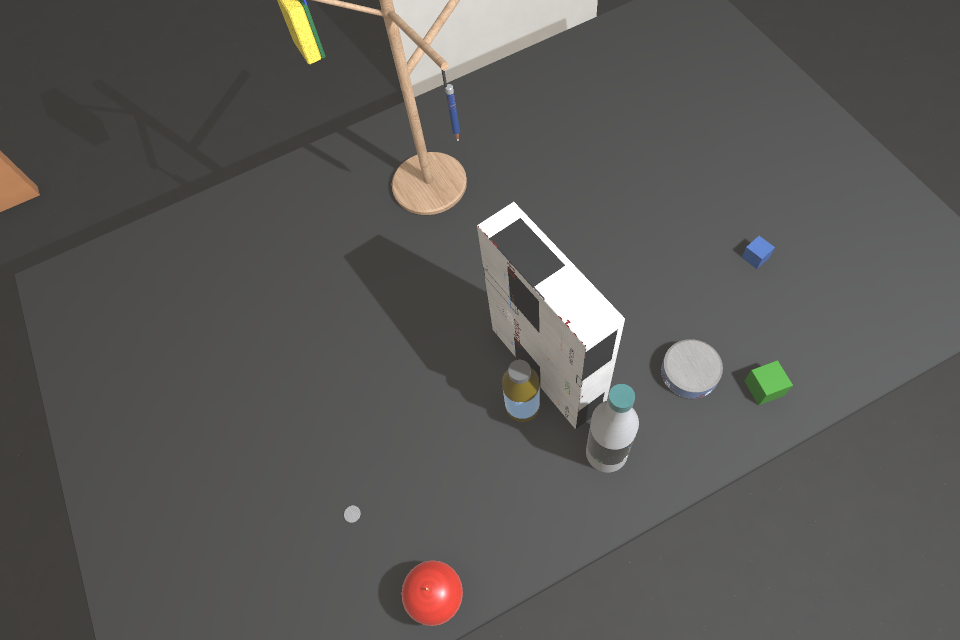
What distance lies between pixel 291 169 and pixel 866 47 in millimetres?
1963

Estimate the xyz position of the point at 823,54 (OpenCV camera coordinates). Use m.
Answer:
(1.115, -0.862, 2.265)

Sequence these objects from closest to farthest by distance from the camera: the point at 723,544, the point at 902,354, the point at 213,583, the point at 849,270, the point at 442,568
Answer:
the point at 442,568
the point at 213,583
the point at 902,354
the point at 849,270
the point at 723,544

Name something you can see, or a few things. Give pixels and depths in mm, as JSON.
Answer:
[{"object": "can", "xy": [691, 368], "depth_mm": 1027}, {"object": "bottle", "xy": [612, 430], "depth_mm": 863}]

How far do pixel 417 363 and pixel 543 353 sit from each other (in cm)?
24.8

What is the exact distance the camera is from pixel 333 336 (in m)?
1.141

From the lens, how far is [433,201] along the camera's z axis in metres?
1.230

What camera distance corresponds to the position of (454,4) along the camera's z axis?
42.04 inches

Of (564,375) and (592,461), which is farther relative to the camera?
(592,461)

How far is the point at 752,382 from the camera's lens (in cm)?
102.1

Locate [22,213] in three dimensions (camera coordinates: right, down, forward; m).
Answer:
(-1.471, -0.343, 2.244)

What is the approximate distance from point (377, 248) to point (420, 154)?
0.177m

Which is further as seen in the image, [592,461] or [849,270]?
[849,270]

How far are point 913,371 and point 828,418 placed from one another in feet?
0.502

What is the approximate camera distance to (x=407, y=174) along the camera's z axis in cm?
126.2

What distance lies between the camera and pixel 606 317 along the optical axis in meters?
0.788

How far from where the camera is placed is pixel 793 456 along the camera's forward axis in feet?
5.549

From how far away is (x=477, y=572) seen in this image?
956 millimetres
